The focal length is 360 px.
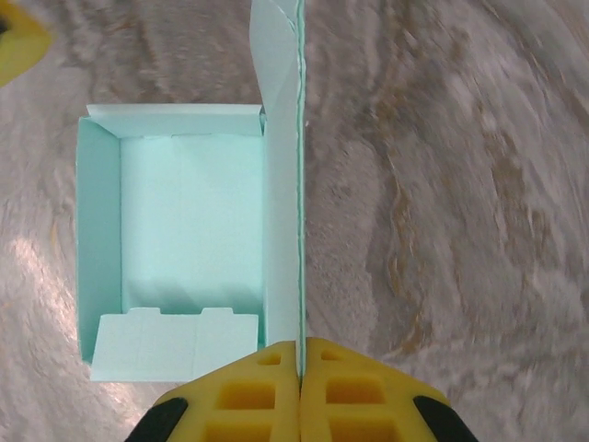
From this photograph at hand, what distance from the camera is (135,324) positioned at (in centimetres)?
21.5

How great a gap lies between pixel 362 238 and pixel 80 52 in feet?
0.842

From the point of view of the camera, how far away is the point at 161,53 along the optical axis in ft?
0.906

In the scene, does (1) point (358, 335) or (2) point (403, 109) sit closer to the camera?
(1) point (358, 335)

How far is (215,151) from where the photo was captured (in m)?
0.251

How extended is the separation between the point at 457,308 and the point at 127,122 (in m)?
0.268

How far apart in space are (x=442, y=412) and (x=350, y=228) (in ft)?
0.711

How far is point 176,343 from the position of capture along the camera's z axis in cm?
21.3

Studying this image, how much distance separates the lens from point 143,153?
24.8cm

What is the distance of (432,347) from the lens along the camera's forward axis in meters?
0.268

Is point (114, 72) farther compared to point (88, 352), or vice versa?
point (114, 72)

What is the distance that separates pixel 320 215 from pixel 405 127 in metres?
0.099

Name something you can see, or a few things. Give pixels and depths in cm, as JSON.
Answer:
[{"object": "paper box", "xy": [189, 250], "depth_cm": 24.9}]

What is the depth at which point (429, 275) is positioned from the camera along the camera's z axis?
274 millimetres

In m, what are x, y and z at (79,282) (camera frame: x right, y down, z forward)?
(-0.128, 0.036, 0.211)

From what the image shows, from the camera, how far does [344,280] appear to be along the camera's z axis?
26.8 cm

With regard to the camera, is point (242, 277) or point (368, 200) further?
point (368, 200)

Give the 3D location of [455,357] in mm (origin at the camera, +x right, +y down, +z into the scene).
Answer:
(120, 103, 268)
